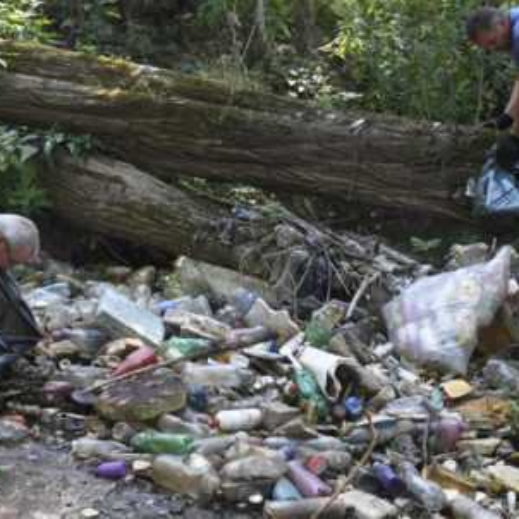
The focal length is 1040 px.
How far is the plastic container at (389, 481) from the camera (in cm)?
379.5
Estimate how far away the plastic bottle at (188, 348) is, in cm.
465.4
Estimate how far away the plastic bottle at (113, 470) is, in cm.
388.5
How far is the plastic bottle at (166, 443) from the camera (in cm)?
396.7
